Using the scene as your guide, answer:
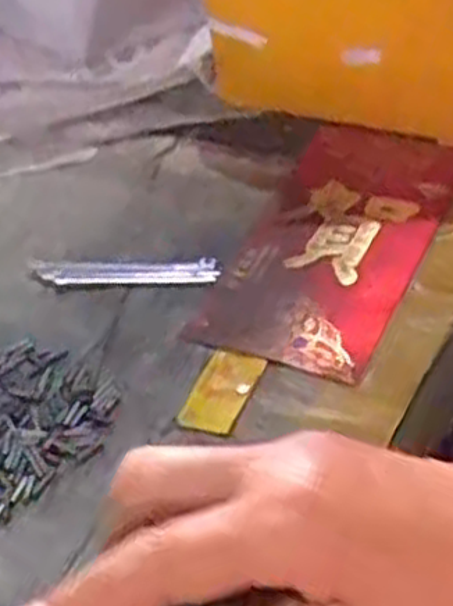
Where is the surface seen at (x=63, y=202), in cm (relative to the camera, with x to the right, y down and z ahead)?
(-8.8, -5.3, 53.8)

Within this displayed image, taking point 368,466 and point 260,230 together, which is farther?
point 260,230

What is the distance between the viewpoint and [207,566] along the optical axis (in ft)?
0.84

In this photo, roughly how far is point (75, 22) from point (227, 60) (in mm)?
106

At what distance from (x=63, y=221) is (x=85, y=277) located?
0.208ft

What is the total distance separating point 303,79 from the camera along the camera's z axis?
21.05 inches

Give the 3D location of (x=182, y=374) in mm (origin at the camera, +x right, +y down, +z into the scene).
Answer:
(-19, 32, 429)

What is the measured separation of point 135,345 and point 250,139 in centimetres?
18.3

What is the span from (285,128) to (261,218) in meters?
0.09

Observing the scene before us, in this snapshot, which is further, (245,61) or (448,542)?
(245,61)

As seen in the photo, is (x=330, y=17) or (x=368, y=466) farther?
(x=330, y=17)

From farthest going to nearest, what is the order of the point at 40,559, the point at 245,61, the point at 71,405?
the point at 245,61 → the point at 71,405 → the point at 40,559

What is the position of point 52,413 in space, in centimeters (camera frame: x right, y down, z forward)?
(-7.5, 4.8, 42.0)

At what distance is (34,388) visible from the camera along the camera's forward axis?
431 mm

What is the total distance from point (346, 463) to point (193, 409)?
14.3 cm

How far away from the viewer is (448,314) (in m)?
0.42

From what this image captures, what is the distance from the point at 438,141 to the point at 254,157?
102 millimetres

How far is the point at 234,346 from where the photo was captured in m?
0.44

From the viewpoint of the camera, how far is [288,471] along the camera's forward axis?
271 mm

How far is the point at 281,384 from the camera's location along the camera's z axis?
16.36 inches

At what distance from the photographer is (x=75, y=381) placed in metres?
0.43

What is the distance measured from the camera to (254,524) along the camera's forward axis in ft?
0.84

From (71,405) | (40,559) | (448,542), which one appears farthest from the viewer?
(71,405)
